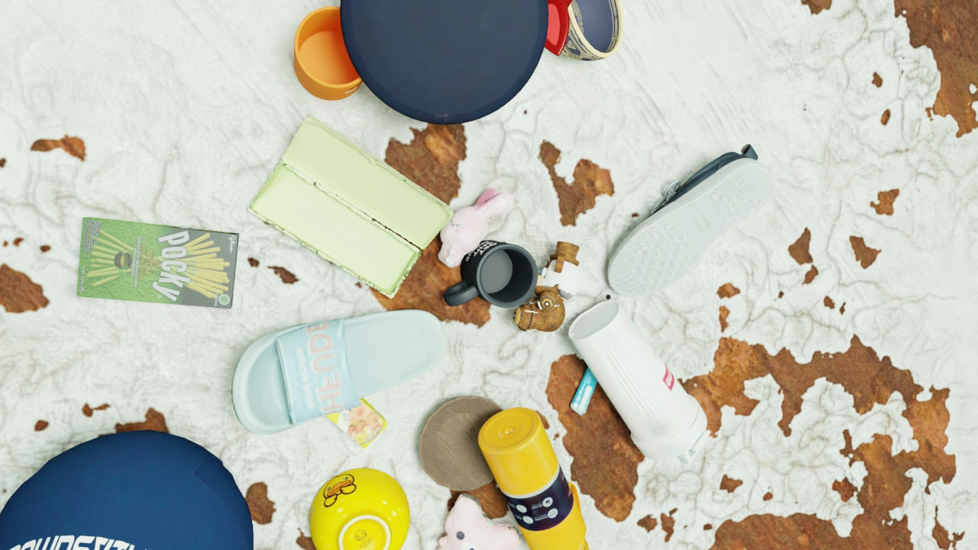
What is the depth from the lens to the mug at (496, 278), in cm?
80.4
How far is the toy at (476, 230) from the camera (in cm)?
80.0
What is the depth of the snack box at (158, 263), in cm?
73.5
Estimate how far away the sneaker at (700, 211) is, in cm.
86.4
